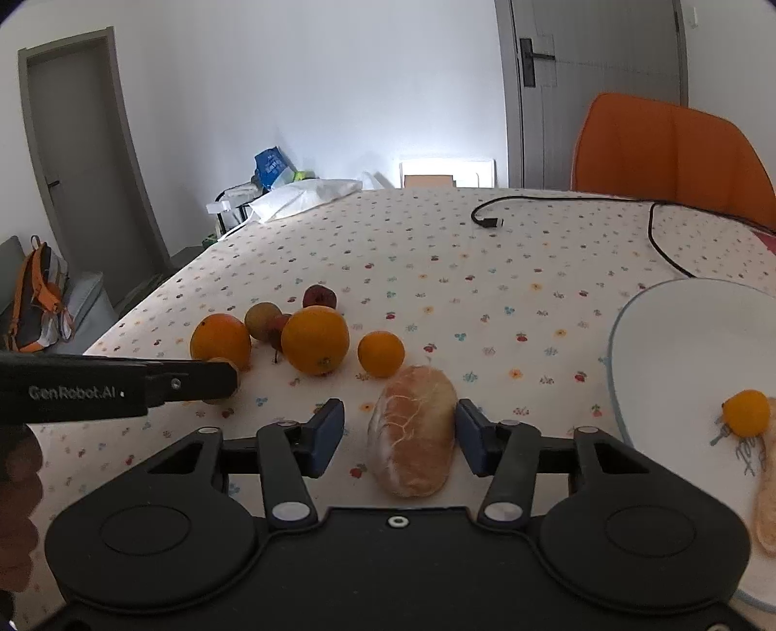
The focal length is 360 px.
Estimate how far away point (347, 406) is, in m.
0.184
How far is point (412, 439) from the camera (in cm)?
11.8
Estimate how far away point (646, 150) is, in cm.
50.9
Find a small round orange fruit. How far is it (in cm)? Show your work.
Location: (381, 351)
Endpoints: (364, 369), (397, 336)
Size in pixels = sqrt((397 - 364)^2 + (369 - 336)^2) = 47 px
True size ≈ 2.5 cm
Distance from the camera = focal length * true size / size in pixels = 360 * 2.5 / 47 = 19.1 cm
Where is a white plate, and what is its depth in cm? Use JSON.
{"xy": [691, 342], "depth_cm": 15.6}
